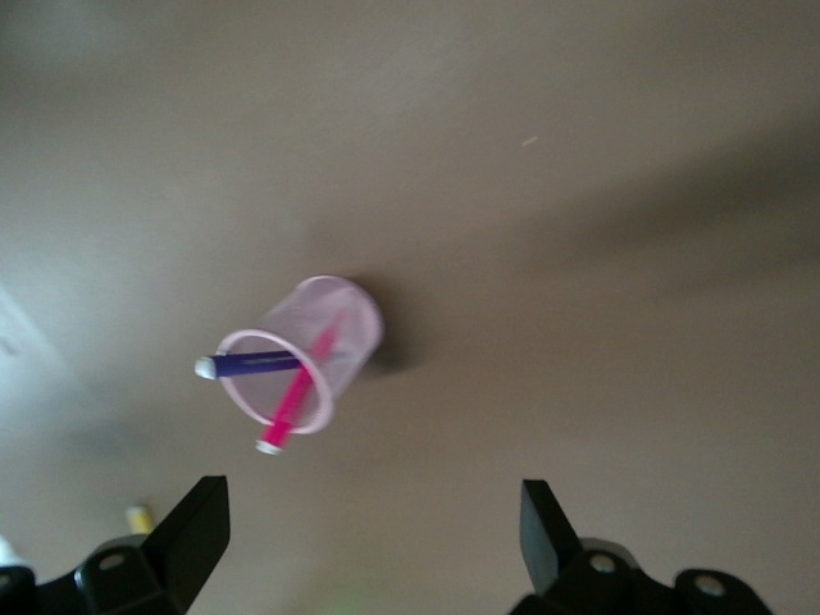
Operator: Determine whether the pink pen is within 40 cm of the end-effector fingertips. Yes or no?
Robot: yes
